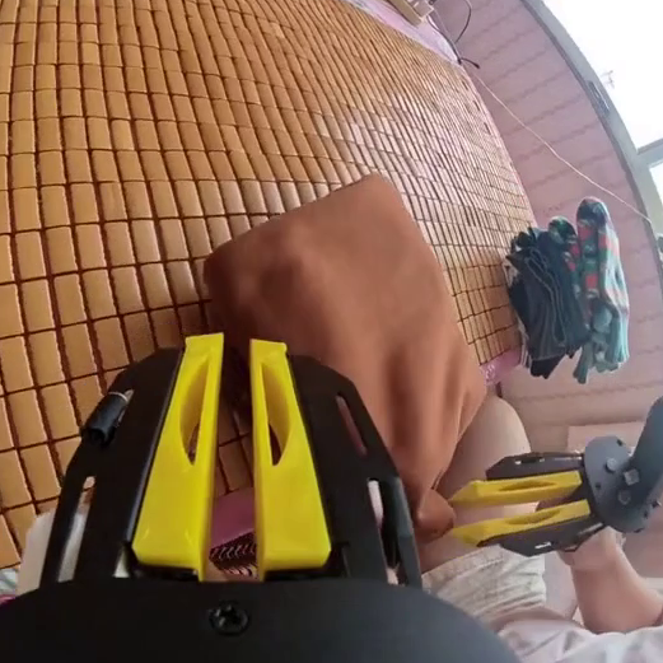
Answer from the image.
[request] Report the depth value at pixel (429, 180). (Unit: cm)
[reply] Close to 54.5 cm.
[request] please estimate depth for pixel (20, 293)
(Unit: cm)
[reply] 17.4 cm.
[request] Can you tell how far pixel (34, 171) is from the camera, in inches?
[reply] Somewhere near 7.4 in.
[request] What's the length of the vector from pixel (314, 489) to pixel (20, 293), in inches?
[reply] Close to 9.1 in.
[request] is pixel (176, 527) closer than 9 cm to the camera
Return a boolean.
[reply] True
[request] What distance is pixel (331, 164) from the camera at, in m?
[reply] That's 0.393 m.
